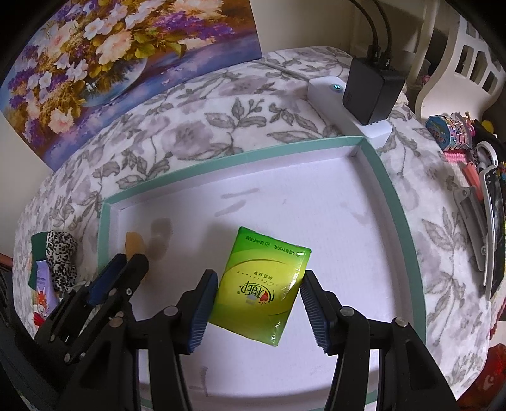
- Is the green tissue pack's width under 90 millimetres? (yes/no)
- Yes.
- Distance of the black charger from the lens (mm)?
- 122 millimetres.
